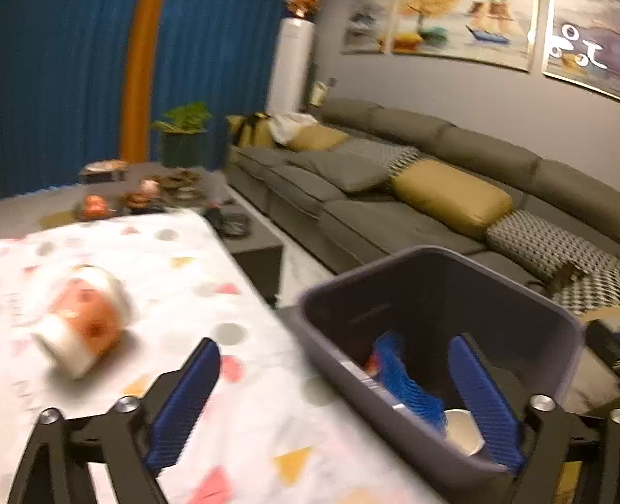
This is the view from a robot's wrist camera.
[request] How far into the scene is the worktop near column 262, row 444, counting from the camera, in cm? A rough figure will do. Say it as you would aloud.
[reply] eighteen centimetres
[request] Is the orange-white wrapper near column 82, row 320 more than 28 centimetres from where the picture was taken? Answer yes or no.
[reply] no
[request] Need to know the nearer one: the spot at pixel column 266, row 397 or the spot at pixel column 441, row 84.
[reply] the spot at pixel column 266, row 397
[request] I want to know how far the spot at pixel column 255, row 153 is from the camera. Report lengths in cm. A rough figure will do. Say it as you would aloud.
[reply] two hundred twenty-seven centimetres
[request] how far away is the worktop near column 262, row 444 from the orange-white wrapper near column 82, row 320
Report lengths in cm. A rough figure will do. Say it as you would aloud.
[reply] sixteen centimetres
